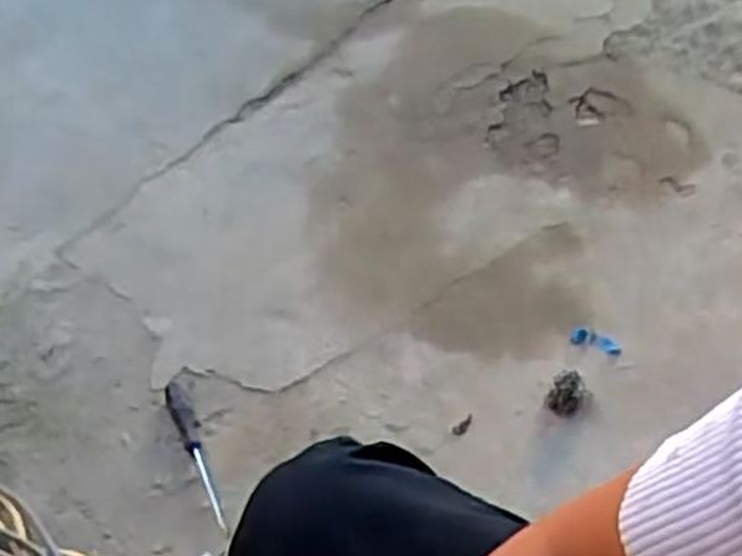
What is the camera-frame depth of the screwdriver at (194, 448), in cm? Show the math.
Opposite edges: (170, 381), (230, 532)
True span parallel to the image plane: about 19.7 cm
Apparent span = sqrt((230 - 170)^2 + (532 - 381)^2) = 162 px
Focal length: about 920 px
Depth = focal length * true span / apparent span = 920 * 19.7 / 162 = 111.9 cm
